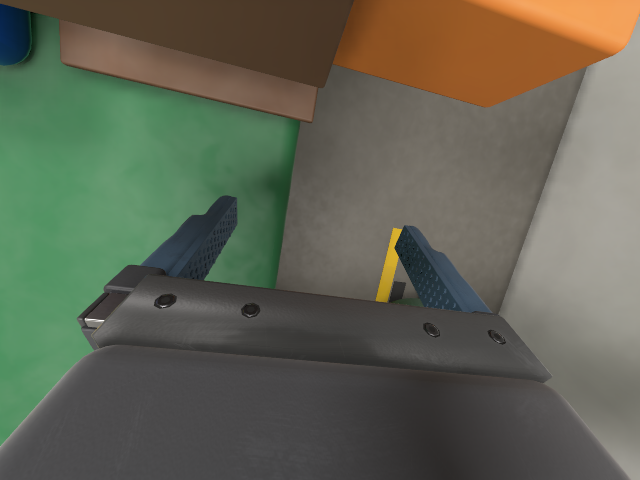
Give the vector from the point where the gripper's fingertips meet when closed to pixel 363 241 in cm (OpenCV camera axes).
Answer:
(19.1, 1.7, 83.6)

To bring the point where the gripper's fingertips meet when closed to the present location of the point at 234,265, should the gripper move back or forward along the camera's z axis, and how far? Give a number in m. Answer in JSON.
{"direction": "forward", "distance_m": 0.059}

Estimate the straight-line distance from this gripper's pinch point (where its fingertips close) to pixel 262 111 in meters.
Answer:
0.108

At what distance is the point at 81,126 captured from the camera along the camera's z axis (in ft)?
0.566

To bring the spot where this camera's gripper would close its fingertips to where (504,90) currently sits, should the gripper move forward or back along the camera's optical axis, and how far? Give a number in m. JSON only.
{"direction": "back", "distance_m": 0.023}

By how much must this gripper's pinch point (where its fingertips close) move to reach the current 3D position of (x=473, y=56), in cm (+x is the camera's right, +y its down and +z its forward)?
(7.3, -7.8, -4.5)

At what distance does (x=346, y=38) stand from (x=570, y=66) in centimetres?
10.4

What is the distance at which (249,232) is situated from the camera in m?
0.206

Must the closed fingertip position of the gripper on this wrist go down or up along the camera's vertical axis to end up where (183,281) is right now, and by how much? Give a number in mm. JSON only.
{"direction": "down", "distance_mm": 22}

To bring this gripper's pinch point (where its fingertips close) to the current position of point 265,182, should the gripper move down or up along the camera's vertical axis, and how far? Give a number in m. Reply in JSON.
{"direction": "up", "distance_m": 0.040}

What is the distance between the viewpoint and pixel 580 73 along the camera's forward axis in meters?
0.957

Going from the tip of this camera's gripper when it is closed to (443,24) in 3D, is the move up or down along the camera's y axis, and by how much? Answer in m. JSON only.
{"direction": "up", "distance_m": 0.079}

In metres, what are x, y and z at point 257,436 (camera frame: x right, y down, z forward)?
(-0.010, 0.032, 0.037)

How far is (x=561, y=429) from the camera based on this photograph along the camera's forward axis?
0.047m

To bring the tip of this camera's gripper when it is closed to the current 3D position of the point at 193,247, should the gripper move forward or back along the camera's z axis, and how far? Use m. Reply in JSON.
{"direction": "back", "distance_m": 0.059}

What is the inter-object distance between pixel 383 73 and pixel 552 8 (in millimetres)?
72

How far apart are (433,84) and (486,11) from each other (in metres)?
0.054

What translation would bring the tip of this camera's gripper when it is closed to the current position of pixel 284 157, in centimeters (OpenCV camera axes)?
(-3.2, -6.2, 4.6)

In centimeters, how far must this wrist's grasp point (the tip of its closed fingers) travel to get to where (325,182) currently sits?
79.2

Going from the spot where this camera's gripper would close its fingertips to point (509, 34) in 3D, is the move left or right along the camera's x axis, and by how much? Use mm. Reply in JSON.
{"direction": "right", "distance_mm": 77}
